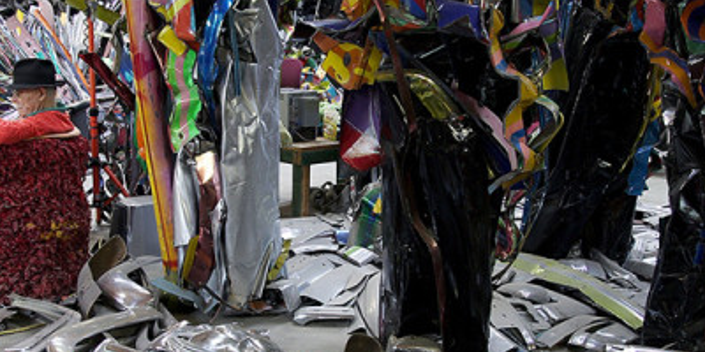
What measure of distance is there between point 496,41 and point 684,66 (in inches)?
26.9

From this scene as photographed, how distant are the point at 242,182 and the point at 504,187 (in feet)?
3.73

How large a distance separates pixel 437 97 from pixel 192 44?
1167 millimetres

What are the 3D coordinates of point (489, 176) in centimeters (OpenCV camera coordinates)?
(48, 1, 287)

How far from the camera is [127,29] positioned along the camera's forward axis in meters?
3.70

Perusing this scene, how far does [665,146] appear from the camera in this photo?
3.03m

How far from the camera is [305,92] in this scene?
18.5 ft

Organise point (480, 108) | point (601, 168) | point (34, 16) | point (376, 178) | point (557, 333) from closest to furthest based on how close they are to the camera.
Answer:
point (480, 108) < point (557, 333) < point (601, 168) < point (376, 178) < point (34, 16)

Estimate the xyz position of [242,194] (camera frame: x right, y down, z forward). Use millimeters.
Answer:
(-468, 79, 3412)

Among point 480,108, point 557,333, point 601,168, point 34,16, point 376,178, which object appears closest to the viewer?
point 480,108

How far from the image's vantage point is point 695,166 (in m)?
2.93

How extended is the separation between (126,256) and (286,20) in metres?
1.35

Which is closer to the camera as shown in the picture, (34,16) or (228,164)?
(228,164)

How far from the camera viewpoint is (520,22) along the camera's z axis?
265 cm

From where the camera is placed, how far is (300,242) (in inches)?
184

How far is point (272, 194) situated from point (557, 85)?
1.32 metres

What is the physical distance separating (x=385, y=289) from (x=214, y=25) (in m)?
1.25

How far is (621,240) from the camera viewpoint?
436cm

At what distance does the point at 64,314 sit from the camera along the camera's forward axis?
330 cm

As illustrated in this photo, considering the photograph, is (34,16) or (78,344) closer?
(78,344)

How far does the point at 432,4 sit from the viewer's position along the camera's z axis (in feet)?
8.55

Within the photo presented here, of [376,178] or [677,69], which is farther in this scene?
[376,178]

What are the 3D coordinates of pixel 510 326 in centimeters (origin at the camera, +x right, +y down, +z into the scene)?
(67, 64, 345)
